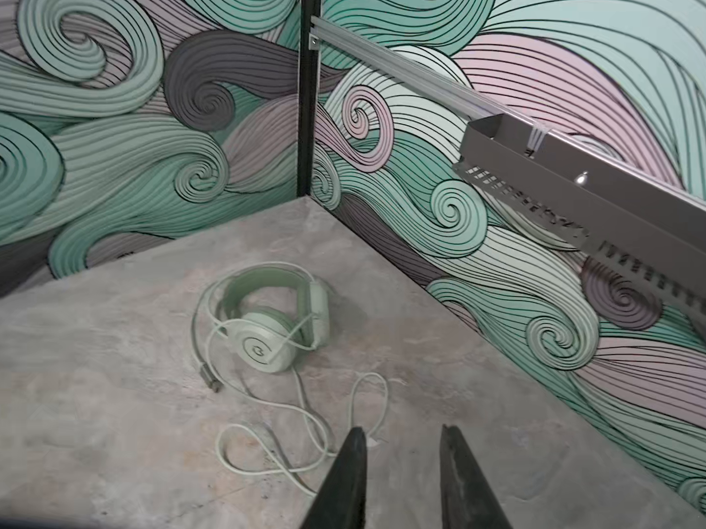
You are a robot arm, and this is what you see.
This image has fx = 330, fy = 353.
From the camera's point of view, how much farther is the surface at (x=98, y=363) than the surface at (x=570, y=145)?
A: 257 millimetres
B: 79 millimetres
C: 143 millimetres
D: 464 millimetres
C
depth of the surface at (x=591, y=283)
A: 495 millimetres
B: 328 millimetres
A
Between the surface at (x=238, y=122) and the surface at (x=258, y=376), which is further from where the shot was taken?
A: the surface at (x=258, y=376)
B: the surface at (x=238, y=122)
B
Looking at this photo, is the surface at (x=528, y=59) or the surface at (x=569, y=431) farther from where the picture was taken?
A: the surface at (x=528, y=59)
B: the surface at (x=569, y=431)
B
